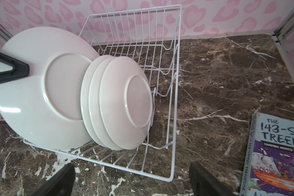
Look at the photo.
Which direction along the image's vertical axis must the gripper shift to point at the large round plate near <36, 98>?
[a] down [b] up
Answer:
b
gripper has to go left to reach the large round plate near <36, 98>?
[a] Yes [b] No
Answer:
a
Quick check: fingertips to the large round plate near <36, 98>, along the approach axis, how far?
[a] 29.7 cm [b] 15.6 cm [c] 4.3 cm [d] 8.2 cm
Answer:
d
